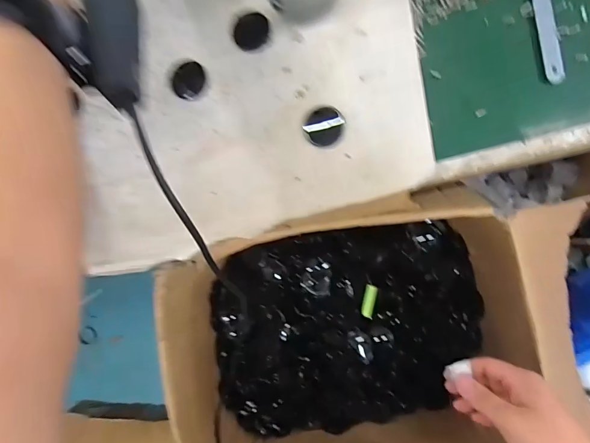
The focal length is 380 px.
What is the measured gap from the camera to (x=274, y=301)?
0.576 meters

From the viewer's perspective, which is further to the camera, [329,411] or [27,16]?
[329,411]

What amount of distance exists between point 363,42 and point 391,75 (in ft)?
0.134

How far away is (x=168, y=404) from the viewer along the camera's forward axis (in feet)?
1.343

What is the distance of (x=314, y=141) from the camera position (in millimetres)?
360

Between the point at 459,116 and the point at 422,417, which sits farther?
the point at 422,417

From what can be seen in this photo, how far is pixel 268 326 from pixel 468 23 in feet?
1.472

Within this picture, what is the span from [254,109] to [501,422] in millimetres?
336

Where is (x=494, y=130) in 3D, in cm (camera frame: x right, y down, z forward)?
(18.5, -8.4, 35.1)

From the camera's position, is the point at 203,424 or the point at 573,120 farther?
the point at 203,424

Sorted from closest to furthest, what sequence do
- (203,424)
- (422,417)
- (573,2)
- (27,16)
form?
(27,16) < (573,2) < (203,424) < (422,417)

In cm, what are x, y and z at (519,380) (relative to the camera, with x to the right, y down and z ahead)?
(17.9, 12.7, 30.4)

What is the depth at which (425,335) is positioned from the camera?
1.882ft

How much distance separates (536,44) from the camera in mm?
338

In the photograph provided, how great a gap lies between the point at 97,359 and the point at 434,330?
1.056 m

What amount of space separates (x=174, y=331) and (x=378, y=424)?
0.336m

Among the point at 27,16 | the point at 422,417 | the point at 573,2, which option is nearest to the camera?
the point at 27,16

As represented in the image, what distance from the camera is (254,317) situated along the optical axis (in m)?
0.560

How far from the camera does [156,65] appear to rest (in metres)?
0.374

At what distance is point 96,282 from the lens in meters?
1.165

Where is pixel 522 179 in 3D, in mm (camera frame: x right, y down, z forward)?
(548, -101, 914)

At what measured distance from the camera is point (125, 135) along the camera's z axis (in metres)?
0.394

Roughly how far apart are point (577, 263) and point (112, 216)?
0.856 meters
